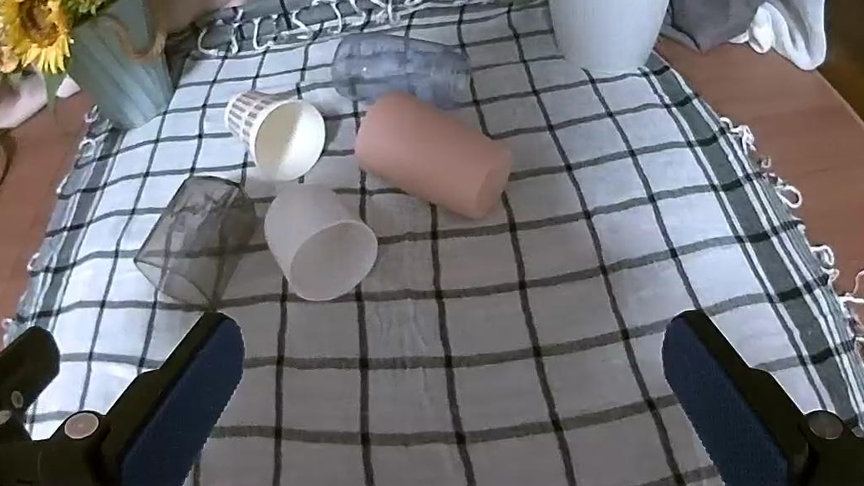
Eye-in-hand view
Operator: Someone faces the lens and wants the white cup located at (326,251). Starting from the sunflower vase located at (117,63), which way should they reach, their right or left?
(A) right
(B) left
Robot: (B) left
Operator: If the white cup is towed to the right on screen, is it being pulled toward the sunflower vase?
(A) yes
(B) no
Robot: (B) no
